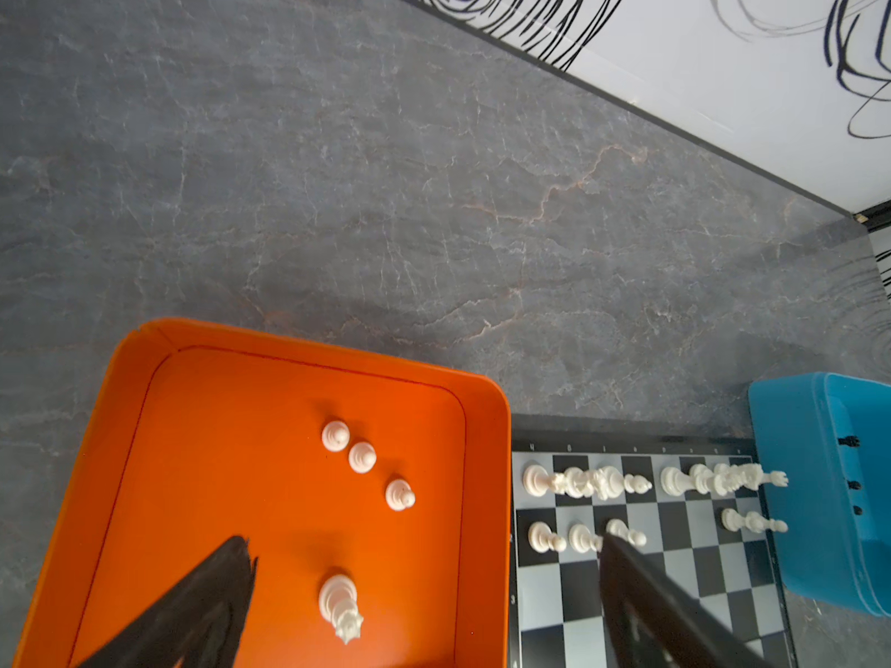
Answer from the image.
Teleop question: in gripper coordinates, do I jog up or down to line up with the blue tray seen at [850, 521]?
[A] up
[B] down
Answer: [B] down
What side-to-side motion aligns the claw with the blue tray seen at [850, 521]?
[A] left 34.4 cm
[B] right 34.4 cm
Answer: [B] right 34.4 cm
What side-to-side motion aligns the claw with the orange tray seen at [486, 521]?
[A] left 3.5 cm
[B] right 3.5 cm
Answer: [B] right 3.5 cm
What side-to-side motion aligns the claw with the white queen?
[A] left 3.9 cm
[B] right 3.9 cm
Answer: [A] left 3.9 cm
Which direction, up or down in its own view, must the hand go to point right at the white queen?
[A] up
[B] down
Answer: [B] down
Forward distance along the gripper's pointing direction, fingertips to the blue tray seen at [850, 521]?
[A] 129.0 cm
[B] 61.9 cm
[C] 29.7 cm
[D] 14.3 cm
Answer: [D] 14.3 cm
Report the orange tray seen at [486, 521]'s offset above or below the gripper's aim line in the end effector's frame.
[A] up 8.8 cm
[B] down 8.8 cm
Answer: [B] down 8.8 cm
